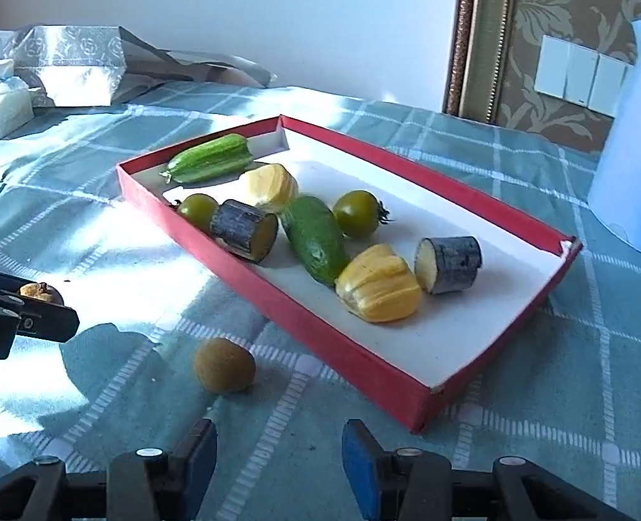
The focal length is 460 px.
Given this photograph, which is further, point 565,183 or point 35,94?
point 35,94

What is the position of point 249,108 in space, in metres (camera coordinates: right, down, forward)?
(-0.088, -0.196, 0.581)

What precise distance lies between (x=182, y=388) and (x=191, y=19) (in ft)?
2.534

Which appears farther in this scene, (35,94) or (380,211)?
(35,94)

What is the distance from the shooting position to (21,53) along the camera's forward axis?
22.36 inches

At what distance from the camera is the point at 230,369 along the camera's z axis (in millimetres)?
218

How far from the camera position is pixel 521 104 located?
64.1cm

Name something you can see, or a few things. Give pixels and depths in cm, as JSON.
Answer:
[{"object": "patterned bag", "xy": [58, 65], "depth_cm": 57.9}, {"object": "red tray", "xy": [347, 358], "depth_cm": 22.4}]

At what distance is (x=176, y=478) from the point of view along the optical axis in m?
0.084

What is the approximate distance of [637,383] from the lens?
248mm

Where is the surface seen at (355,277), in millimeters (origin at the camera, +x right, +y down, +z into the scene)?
(20, 10, 271)

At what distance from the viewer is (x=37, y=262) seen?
30.7 centimetres

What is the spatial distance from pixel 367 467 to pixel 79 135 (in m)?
0.560

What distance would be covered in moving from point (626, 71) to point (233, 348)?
0.670 metres

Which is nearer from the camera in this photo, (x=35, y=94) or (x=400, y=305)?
(x=400, y=305)

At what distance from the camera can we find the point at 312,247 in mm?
290

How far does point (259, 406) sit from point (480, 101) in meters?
0.595

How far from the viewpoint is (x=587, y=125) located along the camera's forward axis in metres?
0.618
